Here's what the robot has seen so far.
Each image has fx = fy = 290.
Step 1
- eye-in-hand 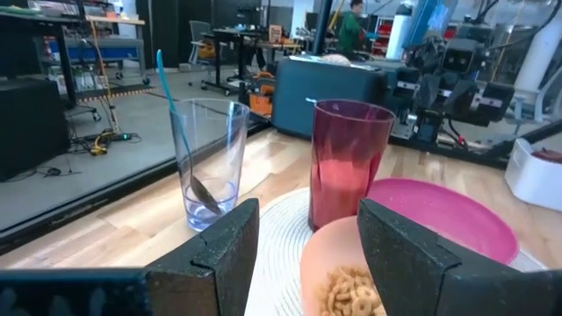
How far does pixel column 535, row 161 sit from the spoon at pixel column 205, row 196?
0.54 m
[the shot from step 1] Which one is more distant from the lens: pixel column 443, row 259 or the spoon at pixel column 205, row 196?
The spoon at pixel column 205, row 196
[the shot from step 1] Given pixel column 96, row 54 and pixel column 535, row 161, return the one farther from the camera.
Pixel column 96, row 54
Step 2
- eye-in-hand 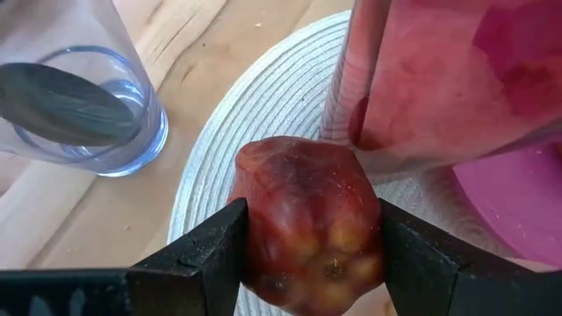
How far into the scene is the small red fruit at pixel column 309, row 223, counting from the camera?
0.08 m
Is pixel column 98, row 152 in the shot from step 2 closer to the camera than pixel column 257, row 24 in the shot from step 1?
Yes
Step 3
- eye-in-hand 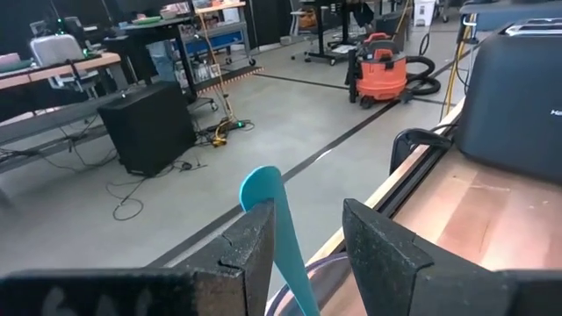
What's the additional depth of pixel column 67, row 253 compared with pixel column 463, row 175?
1.18 m
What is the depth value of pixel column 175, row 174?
2.12 m
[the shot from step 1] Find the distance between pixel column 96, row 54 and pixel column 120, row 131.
1.20 m
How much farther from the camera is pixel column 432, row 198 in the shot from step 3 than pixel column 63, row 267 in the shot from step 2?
0.21 m
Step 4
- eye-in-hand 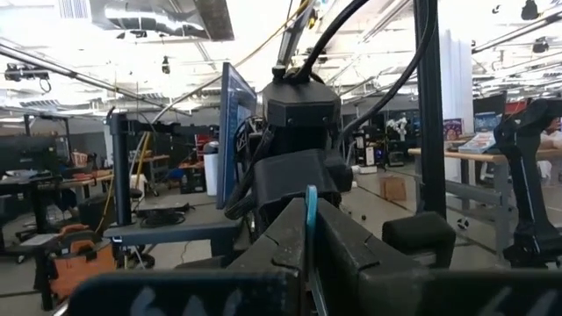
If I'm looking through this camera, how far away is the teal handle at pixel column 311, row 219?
0.09 m
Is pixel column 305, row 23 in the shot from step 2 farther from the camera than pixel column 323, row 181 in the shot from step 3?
No
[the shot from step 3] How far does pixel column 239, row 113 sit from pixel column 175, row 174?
1.10 m
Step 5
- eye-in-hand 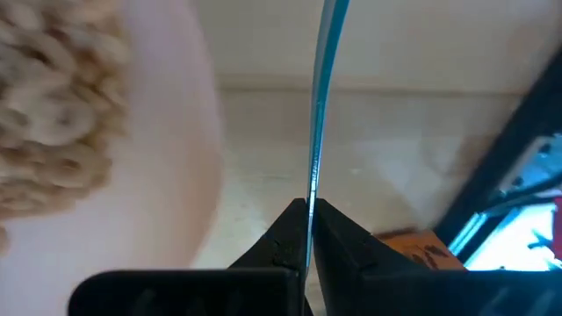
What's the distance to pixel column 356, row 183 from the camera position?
0.21 m
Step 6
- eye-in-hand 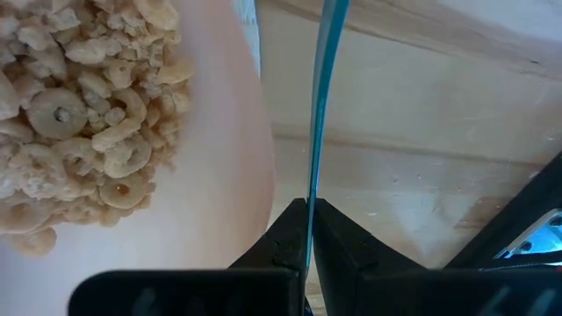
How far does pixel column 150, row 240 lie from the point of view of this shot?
0.17 m
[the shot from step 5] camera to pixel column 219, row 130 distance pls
0.14 m
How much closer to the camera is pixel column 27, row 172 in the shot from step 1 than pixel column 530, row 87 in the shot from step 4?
2.54 m
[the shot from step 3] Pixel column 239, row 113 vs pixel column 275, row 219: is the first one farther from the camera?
Yes
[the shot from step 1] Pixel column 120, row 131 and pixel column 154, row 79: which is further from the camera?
Pixel column 154, row 79
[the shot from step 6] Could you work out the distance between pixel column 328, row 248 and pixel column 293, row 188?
0.09 m
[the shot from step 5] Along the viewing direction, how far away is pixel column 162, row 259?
0.18 m
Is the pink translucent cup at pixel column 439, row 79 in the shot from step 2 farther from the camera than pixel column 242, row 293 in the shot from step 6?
Yes
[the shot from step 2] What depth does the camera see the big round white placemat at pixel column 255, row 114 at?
0.19 m
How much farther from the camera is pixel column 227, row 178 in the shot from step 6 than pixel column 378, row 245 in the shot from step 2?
0.06 m
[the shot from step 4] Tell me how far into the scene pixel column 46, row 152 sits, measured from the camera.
3.55 m
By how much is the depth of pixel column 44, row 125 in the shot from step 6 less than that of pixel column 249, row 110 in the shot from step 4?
1.13 m
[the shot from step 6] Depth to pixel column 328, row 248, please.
0.08 m
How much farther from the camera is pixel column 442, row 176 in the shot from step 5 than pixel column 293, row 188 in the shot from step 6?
0.07 m
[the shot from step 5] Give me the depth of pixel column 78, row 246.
0.16 m
